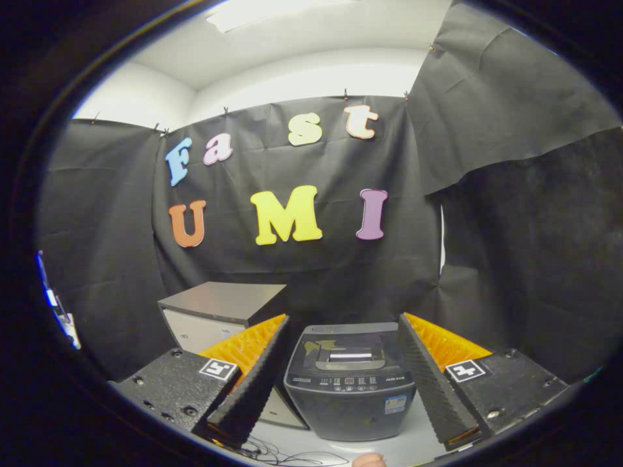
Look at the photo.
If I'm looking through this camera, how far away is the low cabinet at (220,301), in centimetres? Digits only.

57.6

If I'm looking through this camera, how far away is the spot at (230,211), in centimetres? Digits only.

113.2

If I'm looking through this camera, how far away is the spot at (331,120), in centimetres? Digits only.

105.5

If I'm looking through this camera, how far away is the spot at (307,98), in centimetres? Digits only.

107.3

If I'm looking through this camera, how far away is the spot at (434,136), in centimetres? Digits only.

72.0

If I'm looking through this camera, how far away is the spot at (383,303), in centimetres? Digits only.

103.2

